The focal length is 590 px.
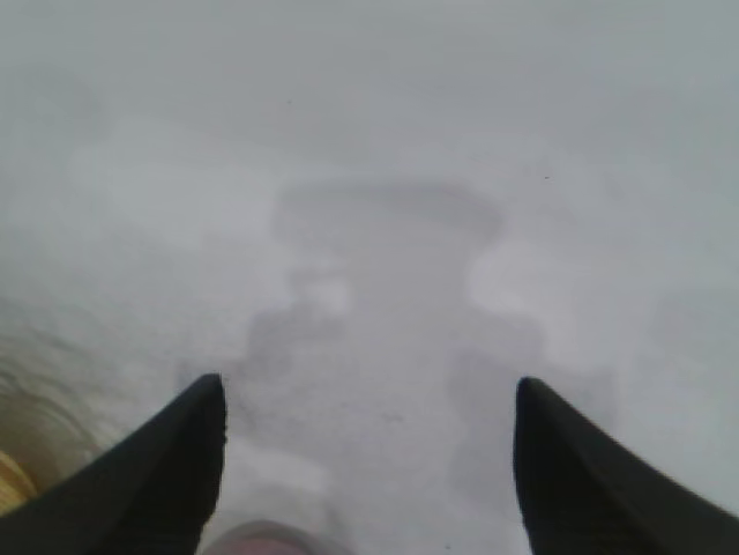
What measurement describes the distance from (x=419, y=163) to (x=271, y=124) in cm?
5.9

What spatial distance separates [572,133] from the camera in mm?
218

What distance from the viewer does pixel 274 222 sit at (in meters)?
0.226

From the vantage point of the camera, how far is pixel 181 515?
97 mm

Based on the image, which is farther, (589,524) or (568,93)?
(568,93)

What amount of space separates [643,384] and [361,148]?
0.133 m

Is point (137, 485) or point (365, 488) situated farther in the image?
point (365, 488)

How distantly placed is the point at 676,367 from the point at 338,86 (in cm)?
16.0

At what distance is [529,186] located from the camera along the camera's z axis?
21.8 centimetres

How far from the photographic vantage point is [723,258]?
0.213 meters

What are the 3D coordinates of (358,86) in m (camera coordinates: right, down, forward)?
(-0.005, -0.069, 0.226)

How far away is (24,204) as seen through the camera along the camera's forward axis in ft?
0.766

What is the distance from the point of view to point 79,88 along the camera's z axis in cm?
23.4

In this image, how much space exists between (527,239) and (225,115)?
0.124 metres

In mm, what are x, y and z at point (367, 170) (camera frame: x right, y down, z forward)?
(-2, -36, 224)

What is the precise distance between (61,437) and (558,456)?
0.659 feet

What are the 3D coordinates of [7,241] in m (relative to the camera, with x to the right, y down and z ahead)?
(-0.142, -0.010, 0.233)

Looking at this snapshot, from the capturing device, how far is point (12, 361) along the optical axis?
0.230m

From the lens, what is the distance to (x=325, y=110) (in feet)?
0.743

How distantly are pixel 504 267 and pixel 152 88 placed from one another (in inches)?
5.97

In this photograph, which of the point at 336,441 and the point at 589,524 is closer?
the point at 589,524
